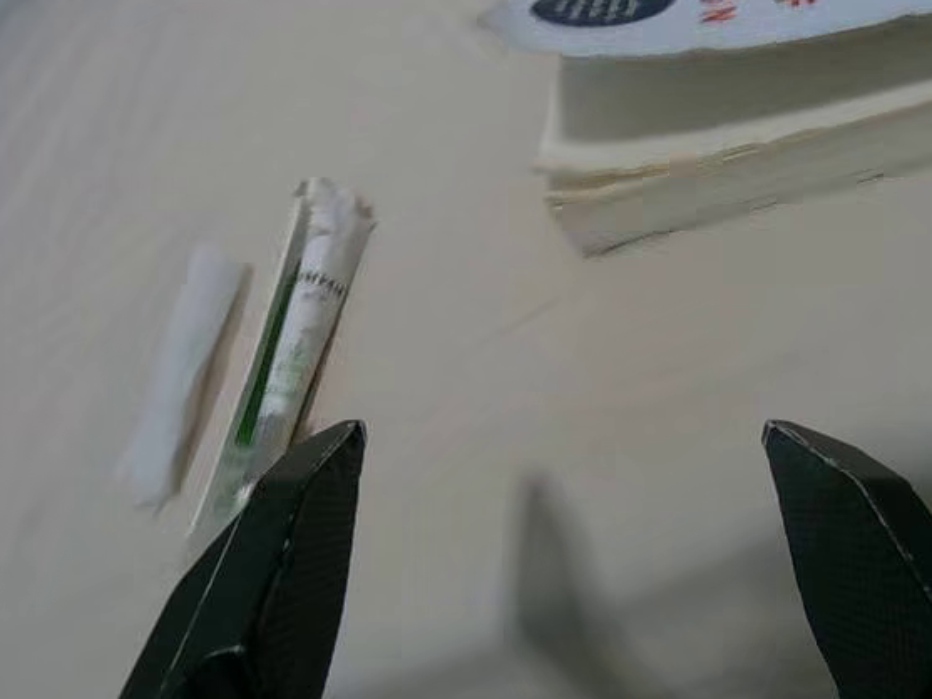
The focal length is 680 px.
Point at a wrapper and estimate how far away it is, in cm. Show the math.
Position in the image: (183, 373)
Opposite edges: (138, 506), (223, 254)
Apparent span = sqrt((223 - 138)^2 + (506 - 254)^2) = 266 px
Real span ≈ 10.9 cm
Depth = focal length * real span / apparent span = 680 * 10.9 / 266 = 27.9 cm
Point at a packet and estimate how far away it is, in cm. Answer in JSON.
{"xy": [293, 353], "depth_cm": 23.8}
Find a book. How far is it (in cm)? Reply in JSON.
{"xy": [777, 114], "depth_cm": 15.3}
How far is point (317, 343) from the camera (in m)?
0.238
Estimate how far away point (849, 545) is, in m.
0.083
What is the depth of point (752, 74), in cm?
15.5
